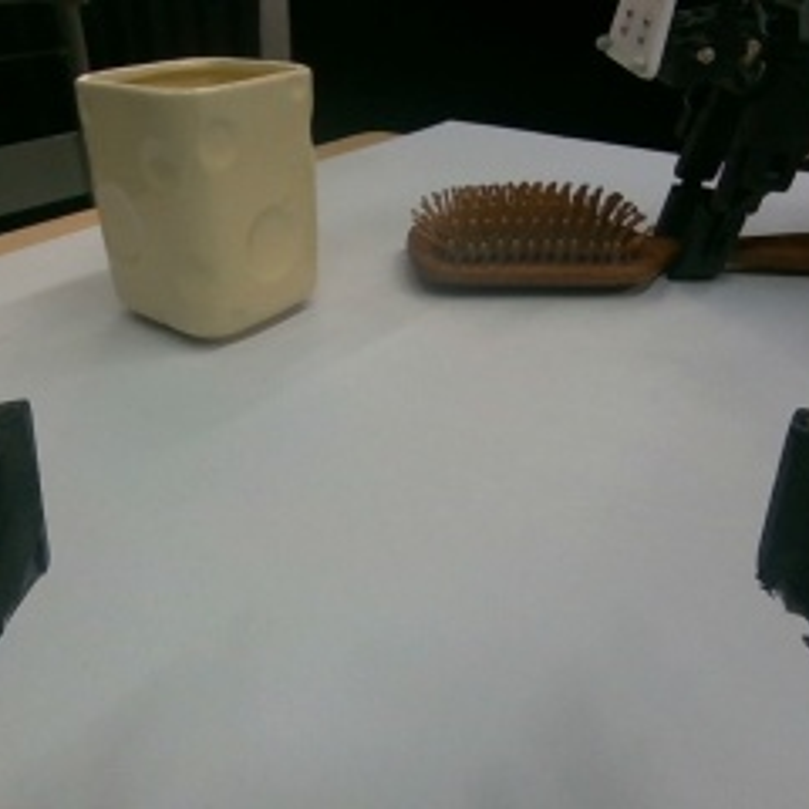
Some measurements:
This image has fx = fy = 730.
farther object (the cream square cup near (193,123) | the brown wooden hairbrush near (514,234))	the brown wooden hairbrush
the cream square cup near (193,123) width, estimated	0.099 m
